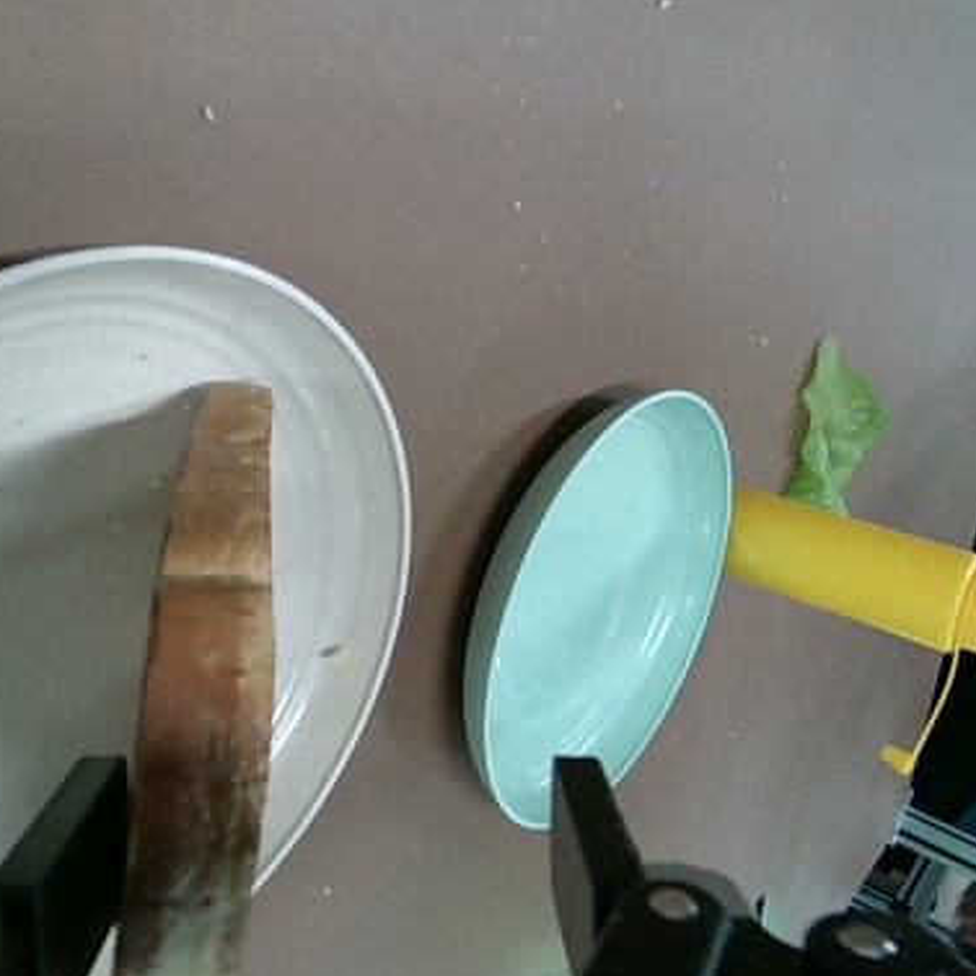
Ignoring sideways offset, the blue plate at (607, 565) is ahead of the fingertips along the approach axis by 30.7 centimetres.
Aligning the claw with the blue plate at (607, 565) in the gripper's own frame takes 10.5 centimetres right and 3.3 centimetres down.
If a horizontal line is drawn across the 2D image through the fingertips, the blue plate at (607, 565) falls above it.
